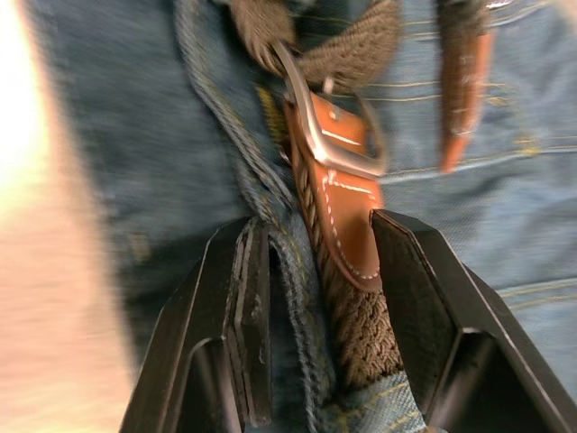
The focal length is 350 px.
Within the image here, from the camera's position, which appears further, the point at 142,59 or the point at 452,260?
the point at 142,59

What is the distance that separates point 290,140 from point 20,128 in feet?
0.250

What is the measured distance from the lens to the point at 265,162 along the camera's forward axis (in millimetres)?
108

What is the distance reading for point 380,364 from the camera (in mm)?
92

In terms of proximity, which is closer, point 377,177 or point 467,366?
point 467,366

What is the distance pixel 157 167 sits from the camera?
10.2 cm

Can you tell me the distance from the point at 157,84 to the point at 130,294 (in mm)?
63

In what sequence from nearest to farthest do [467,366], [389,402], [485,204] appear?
[467,366] < [389,402] < [485,204]

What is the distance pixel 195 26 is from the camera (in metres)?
0.114

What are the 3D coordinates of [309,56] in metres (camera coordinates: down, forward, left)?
(-0.046, 0.106, -0.006)

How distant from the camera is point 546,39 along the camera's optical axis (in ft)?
0.689

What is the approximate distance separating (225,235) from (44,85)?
7.0 cm

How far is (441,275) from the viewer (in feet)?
0.216

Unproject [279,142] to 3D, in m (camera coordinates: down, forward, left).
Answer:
(-0.021, 0.110, 0.003)

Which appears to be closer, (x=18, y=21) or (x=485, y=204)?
(x=18, y=21)

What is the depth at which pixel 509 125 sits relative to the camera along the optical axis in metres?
0.177

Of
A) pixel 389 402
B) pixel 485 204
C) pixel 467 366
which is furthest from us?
pixel 485 204

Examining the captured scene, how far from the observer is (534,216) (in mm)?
175

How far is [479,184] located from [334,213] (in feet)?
0.297

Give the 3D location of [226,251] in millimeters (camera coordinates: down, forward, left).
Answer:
(8, 74, 13)

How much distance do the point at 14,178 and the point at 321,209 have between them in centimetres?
8.3

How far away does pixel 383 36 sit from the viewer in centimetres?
11.2

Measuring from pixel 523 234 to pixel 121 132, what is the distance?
0.176m
